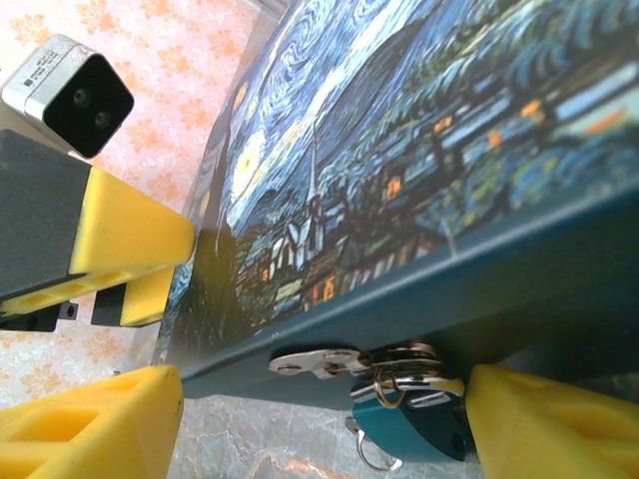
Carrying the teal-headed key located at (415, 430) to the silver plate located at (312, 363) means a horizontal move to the left in the frame.
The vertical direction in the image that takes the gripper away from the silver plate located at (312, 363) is down.
